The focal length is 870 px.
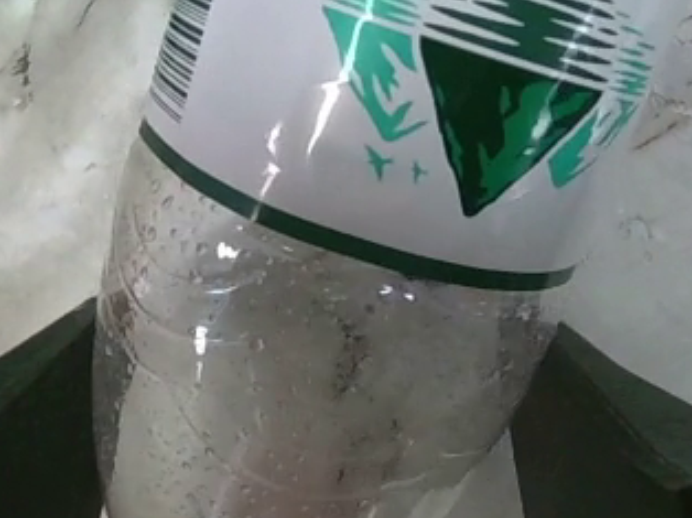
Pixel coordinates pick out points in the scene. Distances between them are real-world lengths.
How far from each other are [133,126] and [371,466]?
0.088m

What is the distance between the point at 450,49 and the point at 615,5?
1.8 cm

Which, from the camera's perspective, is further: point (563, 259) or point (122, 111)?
point (122, 111)

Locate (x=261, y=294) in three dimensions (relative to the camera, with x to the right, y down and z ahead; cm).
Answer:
(-0.9, 0.4, 9.6)

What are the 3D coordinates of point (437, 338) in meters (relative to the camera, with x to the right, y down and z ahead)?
(0.010, 0.009, 0.099)

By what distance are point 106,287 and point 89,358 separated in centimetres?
1.7

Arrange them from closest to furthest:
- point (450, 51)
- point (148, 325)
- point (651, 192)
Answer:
point (450, 51) < point (148, 325) < point (651, 192)

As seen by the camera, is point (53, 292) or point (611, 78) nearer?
point (611, 78)

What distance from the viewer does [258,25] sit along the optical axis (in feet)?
0.288

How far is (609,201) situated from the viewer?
0.478 feet

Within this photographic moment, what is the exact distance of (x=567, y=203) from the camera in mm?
96

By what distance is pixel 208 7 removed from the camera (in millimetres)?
92

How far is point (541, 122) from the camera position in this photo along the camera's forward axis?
0.088 metres

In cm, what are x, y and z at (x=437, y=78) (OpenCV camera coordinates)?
(0.9, -1.8, 8.4)

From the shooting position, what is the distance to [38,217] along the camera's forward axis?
173mm

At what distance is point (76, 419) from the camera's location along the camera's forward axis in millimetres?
120

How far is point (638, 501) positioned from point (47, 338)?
0.269 ft

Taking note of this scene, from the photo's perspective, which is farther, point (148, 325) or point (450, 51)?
point (148, 325)

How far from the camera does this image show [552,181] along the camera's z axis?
0.304ft

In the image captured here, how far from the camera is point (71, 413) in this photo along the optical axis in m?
0.119

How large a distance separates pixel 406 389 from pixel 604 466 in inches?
0.93

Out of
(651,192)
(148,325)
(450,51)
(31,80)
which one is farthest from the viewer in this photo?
(31,80)

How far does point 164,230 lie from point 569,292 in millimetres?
80
